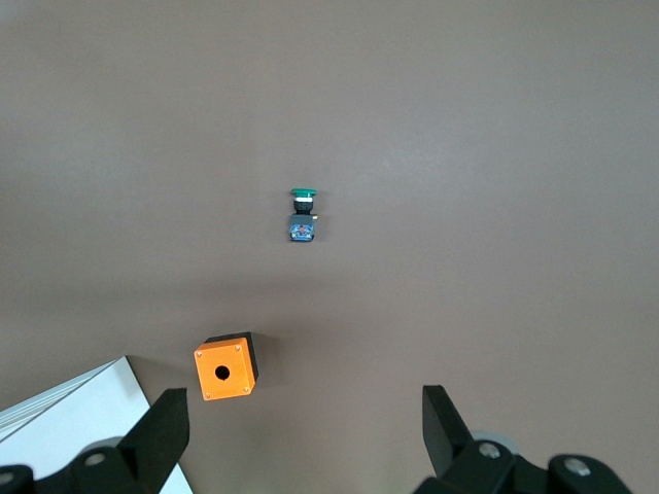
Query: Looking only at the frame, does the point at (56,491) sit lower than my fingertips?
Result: Yes.
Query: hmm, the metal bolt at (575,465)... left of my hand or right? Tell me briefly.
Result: Right for the metal bolt at (575,465).
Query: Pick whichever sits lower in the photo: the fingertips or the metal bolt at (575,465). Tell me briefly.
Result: The metal bolt at (575,465) is lower in the photo.
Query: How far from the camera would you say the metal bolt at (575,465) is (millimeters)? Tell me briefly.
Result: 95 mm or so.
